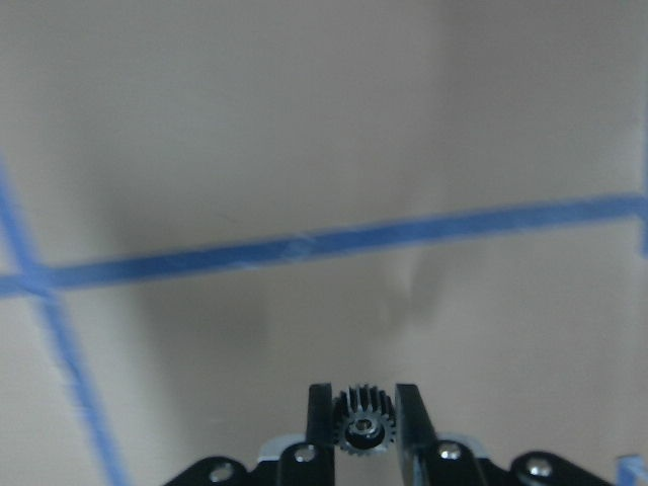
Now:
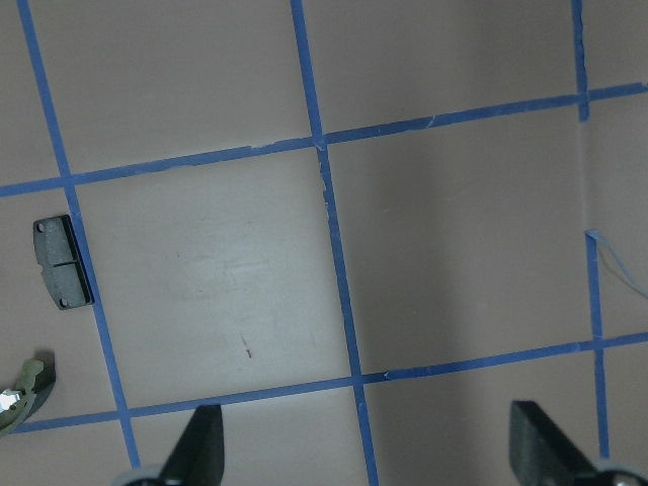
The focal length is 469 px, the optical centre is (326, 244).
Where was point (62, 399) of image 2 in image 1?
out of view
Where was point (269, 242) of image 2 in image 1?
hidden
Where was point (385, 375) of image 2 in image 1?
out of view
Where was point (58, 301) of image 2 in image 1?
out of view
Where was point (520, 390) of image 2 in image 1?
out of view
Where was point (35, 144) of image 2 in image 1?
out of view
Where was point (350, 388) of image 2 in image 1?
out of view
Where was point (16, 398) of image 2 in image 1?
out of view
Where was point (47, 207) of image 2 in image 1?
out of view
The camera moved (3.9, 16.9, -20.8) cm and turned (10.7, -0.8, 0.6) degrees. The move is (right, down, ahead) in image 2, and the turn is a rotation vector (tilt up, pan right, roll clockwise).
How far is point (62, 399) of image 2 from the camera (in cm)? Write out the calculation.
In image 1: out of view, so can't triangulate
Depth ≈ 47.7 cm
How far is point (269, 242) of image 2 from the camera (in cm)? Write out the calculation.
In image 1: hidden, so can't triangulate
Depth ≈ 45.0 cm
